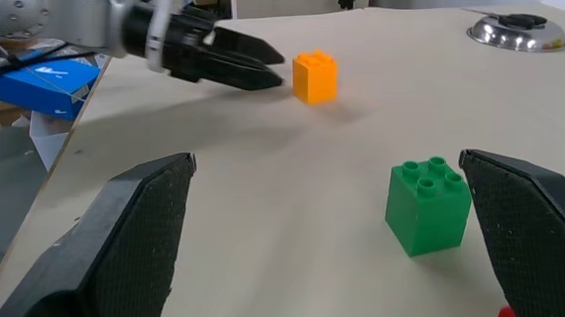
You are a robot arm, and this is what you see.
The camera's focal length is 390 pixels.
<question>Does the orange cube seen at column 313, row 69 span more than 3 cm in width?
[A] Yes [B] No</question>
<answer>[A] Yes</answer>
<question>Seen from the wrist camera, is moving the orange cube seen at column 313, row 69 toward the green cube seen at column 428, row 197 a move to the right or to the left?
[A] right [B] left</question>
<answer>[A] right</answer>
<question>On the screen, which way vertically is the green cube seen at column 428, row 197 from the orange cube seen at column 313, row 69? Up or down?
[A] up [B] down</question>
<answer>[B] down</answer>
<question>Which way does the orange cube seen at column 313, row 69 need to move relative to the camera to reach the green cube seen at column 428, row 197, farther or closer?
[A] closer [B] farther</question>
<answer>[A] closer</answer>
